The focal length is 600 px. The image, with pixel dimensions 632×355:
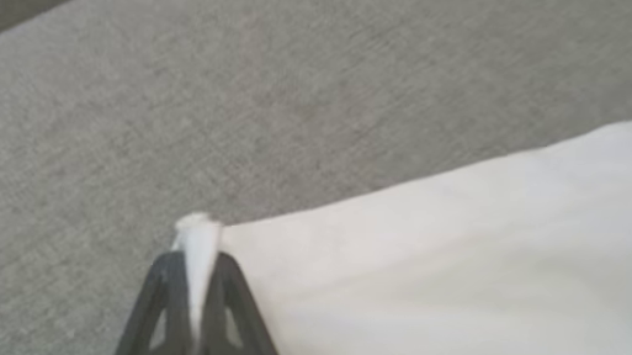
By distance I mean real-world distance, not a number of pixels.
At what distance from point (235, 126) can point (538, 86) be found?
0.086 m

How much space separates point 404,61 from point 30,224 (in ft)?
0.361

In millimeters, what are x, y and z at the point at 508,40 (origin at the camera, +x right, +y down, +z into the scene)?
(54, -39, 191)

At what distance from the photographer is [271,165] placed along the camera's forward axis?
148 millimetres

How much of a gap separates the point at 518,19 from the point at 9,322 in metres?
0.166

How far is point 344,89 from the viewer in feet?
0.550

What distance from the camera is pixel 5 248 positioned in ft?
0.395

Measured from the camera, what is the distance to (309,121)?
0.159 meters

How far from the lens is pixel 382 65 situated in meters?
0.175

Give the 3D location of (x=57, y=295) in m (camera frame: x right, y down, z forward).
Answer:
(-0.054, 0.025, 0.119)

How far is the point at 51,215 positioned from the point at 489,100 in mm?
119

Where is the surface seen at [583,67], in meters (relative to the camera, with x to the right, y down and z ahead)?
(0.074, -0.031, 0.191)

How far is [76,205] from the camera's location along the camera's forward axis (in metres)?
0.130

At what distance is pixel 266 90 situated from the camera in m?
0.162

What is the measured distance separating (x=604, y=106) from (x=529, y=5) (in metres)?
0.040

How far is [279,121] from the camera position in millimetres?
157

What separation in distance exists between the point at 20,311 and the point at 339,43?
112mm

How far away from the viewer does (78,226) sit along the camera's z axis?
128mm
